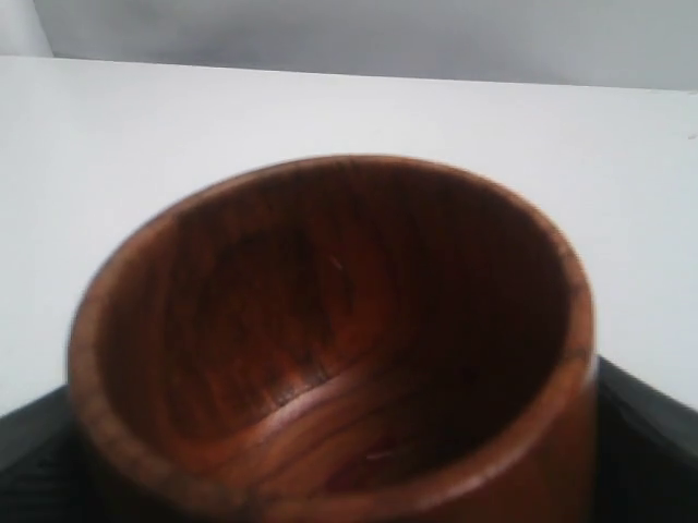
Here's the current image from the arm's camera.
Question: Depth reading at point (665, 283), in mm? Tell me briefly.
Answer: Looks like 175 millimeters.

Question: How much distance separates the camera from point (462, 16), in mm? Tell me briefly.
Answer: It's roughly 331 millimeters from the lens.

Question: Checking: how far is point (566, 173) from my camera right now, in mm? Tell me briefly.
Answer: Roughly 230 millimeters.

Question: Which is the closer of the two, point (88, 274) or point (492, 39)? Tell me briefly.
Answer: It's point (88, 274).

